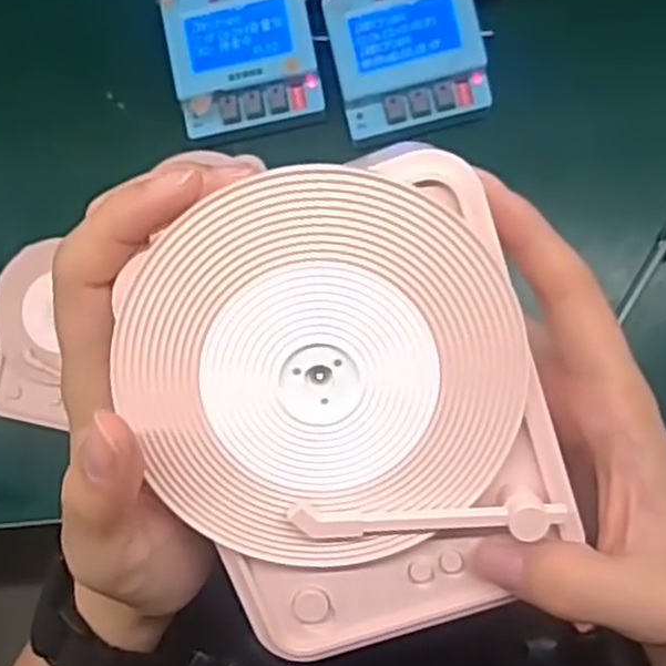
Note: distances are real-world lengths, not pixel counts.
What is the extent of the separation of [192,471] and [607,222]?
0.486m

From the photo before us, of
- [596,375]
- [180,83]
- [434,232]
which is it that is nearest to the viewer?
[434,232]

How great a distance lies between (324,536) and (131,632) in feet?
0.314

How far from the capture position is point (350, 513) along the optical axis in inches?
8.14

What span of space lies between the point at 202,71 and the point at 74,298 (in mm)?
418

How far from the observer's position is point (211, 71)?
58.1 cm

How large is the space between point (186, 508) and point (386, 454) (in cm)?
5.4

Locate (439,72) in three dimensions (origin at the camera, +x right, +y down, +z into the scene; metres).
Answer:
(0.073, -0.180, 0.575)

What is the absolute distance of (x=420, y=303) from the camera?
198mm

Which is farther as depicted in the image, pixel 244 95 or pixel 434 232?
pixel 244 95

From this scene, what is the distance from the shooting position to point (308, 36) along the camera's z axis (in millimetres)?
581

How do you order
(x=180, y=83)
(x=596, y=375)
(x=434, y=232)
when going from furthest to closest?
1. (x=180, y=83)
2. (x=596, y=375)
3. (x=434, y=232)

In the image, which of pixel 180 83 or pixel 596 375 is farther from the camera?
pixel 180 83

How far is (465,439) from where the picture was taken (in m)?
0.205

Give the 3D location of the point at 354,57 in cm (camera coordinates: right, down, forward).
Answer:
(1.4, -19.2, 57.9)

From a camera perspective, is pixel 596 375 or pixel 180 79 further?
pixel 180 79

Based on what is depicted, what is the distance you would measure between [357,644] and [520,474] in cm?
6.9

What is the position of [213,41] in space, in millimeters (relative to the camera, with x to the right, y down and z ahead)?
(-85, -206, 586)

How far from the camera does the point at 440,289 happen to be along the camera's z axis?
0.197m

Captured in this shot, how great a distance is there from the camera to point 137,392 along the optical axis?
20.0cm

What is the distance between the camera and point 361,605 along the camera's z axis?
225 millimetres

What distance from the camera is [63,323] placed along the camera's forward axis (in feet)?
0.678

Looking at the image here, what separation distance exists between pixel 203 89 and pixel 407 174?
422 millimetres
